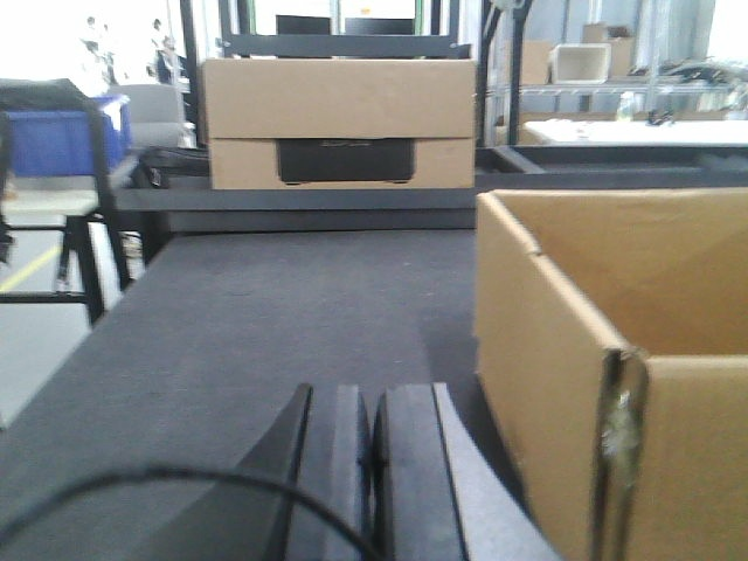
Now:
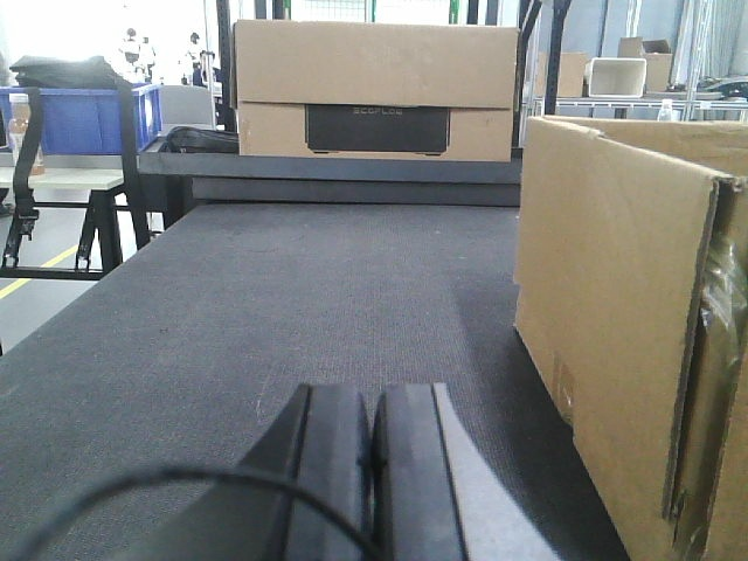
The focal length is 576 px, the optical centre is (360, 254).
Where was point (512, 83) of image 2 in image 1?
[472, 114]
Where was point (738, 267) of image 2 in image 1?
[630, 414]
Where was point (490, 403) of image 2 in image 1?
hidden
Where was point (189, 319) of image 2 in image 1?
[178, 379]
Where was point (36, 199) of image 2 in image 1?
[10, 224]
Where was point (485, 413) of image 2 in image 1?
hidden
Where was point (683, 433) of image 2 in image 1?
[594, 531]
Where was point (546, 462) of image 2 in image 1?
hidden
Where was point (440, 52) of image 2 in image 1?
[403, 85]
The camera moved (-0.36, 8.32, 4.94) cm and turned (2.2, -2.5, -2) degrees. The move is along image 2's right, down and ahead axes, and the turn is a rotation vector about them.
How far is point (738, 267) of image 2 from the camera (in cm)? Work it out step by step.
Match in image 1: (630, 414)
Lens distortion: small
Corrected for the turn = (630, 414) rotated by (-2.2, 2.5, 2) degrees = (658, 452)
Shift in y = 452 - 267 = 185 px
Pixels from centre = 452 - 254 = 198 px
Depth = (focal length * move down - pixels from centre * move ahead) / shift = (576 * 8.32 - 198 * 4.94) / 185 = (4792.32 - 978.12) / 185 = 3814.2 / 185 = 20.6 cm
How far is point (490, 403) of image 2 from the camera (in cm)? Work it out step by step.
Match in image 1: hidden, so can't triangulate
Depth by eye ~ 41.6 cm
